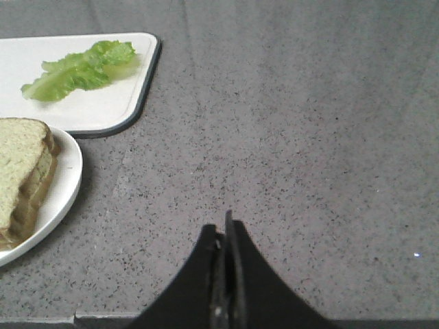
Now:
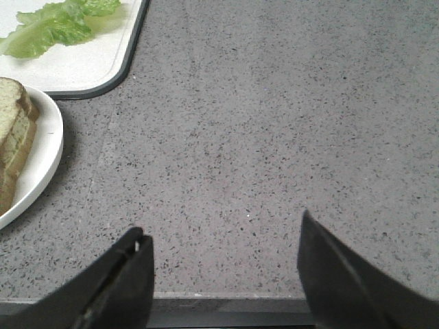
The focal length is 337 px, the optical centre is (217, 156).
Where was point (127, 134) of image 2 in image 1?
[140, 168]
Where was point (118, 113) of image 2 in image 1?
[131, 150]
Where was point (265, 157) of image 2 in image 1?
[265, 189]
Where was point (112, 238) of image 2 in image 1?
[124, 262]
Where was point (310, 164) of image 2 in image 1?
[306, 195]
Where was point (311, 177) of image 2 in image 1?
[308, 207]
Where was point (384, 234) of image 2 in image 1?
[375, 258]
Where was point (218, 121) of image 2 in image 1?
[222, 157]
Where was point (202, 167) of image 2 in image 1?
[207, 198]
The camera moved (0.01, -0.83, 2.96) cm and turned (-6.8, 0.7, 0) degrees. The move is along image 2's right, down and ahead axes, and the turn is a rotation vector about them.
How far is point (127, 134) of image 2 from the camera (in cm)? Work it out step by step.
Match in image 1: (140, 168)
Lens distortion: small
Without the rotation = (140, 168) rotated by (6.8, -0.7, 0) degrees = (135, 128)
Disparity in x = 135 - 127 = 8 px, too small to triangulate
Depth: about 32.1 cm
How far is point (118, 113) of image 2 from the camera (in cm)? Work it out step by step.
Match in image 1: (131, 150)
Lens distortion: small
Without the rotation = (131, 150) rotated by (6.8, -0.7, 0) degrees = (126, 110)
Disparity in x = 126 - 118 = 8 px, too small to triangulate
Depth: about 33.9 cm
